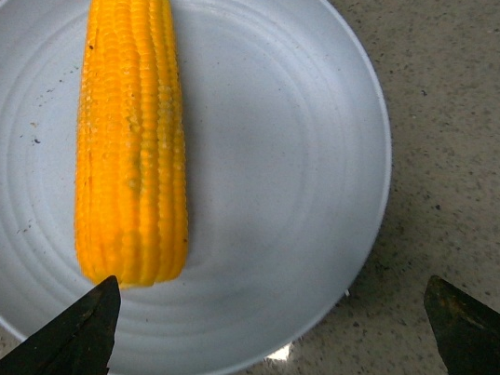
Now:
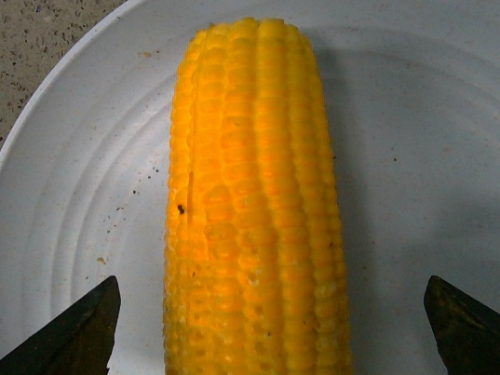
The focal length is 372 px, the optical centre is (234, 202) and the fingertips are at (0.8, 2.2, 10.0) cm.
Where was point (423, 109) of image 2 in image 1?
[232, 38]
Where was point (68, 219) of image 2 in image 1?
[11, 94]
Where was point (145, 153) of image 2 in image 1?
[70, 56]
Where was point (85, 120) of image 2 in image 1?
[31, 28]
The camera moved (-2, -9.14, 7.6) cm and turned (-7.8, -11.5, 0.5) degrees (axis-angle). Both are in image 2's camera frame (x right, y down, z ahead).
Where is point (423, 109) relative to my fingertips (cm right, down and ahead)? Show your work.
In image 1: (232, 38)
Lens distortion: small
Corrected for the turn = (232, 38) rotated by (7.8, 11.5, -0.5) degrees = (309, -31)
Disparity in y = -31 - 109 = -140 px
Pixels from centre = -31 - 202 = -233 px
Depth = (focal length × move down - pixels from centre × move ahead) / disparity = (372 × (-9.14) - (-233) × 7.6) / (-140) = (-3400.08 - (-1770.8)) / (-140) = -1629.28 / (-140) = 11.6 cm
Right of the camera = (x - centre x) × depth / focal length = (423 - 234) × 11.6 / 372 = 5.9 cm
Down from the camera = (y - centre y) × depth / focal length = (109 - 202) × 11.6 / 372 = -2.9 cm
From the fingertips = (right, down, depth) - fingertips = (5.9, -2.9, 11.6) - (0.8, 2.2, 10.0) = (5.1, -5.1, 1.6) cm
Would closing now pinch that exact spot? no
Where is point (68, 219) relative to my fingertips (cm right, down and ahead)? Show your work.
In image 1: (11, 94)
Lens distortion: small
Corrected for the turn = (11, 94) rotated by (7.8, 11.5, -0.5) degrees = (94, 51)
Disparity in y = 51 - 219 = -168 px
Pixels from centre = 51 - 202 = -151 px
Depth = (focal length × move down - pixels from centre × move ahead) / disparity = (372 × (-9.14) - (-151) × 7.6) / (-168) = (-3400.08 - (-1147.6)) / (-168) = -2252.48 / (-168) = 13.4 cm
Right of the camera = (x - centre x) × depth / focal length = (68 - 234) × 13.4 / 372 = -6.0 cm
Down from the camera = (y - centre y) × depth / focal length = (219 - 202) × 13.4 / 372 = 0.6 cm
From the fingertips = (right, down, depth) - fingertips = (-6.0, 0.6, 13.4) - (0.8, 2.2, 10.0) = (-6.8, -1.6, 3.4) cm
Would closing now pinch that exact spot? no
